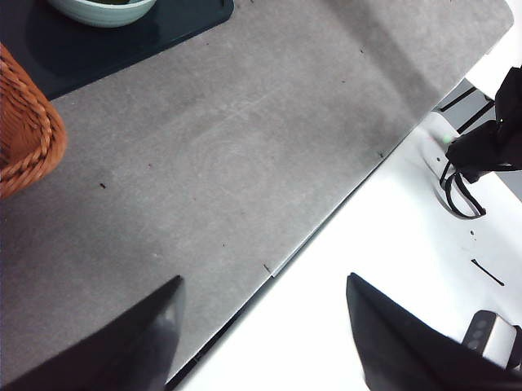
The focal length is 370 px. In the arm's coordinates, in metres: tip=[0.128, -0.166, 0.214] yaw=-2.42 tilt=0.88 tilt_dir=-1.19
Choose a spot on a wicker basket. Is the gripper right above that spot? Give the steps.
Wicker basket: pixel (33, 136)
Going straight down, the gripper lands at: (172, 338)
Offset right in the image ≈ -0.114 m
Offset up in the image ≈ 0.117 m
Image right, in the arm's axes = (cos(yaw), sin(yaw)) = (cos(-2.42), sin(-2.42)) = (-0.751, -0.661)
Image up, in the arm's axes = (-sin(yaw), cos(yaw)) = (0.661, -0.751)
Move = offset right × image right + offset up × image up = -0.114 × (-0.751, -0.661) + 0.117 × (0.661, -0.751) = (0.163, -0.013) m
Target = tip + move = (0.128, -0.166) + (0.163, -0.013) = (0.291, -0.179) m
Length of the move = √(0.163² + (-0.013)²) = 0.164 m
Lined up (within 0.02 m)? 0.164 ≥ 0.02, so no
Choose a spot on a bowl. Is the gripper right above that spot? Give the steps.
Bowl: pixel (95, 14)
Going straight down, the gripper lands at: (172, 338)
Offset right in the image ≈ -0.103 m
Offset up in the image ≈ 0.253 m
Image right, in the arm's axes = (cos(yaw), sin(yaw)) = (cos(-2.42), sin(-2.42)) = (-0.751, -0.661)
Image up, in the arm's axes = (-sin(yaw), cos(yaw)) = (0.661, -0.751)
Move = offset right × image right + offset up × image up = -0.103 × (-0.751, -0.661) + 0.253 × (0.661, -0.751) = (0.245, -0.122) m
Target = tip + move = (0.128, -0.166) + (0.245, -0.122) = (0.373, -0.288) m
Length of the move = √(0.245² + (-0.122)²) = 0.274 m
Lined up (within 0.02 m)? 0.274 ≥ 0.02, so no
